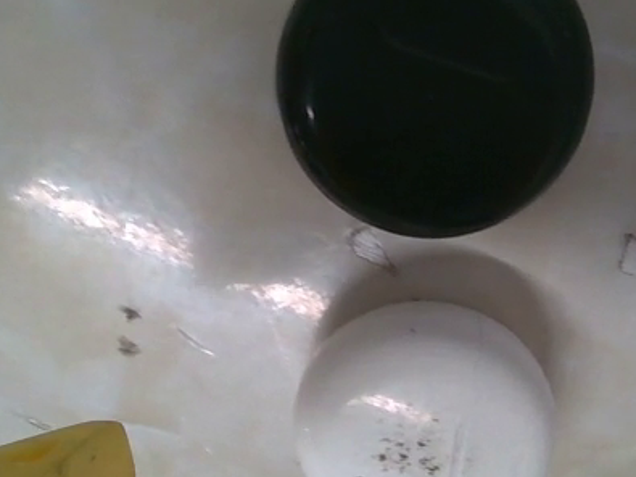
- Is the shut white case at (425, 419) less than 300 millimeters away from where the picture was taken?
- Yes
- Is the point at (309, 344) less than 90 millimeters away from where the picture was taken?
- No
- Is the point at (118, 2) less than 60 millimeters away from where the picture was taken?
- No
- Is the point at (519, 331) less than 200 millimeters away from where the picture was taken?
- Yes
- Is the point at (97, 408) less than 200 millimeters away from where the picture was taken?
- Yes
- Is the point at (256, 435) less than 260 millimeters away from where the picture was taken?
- Yes
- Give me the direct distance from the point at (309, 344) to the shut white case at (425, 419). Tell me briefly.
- It's about 30 millimeters.
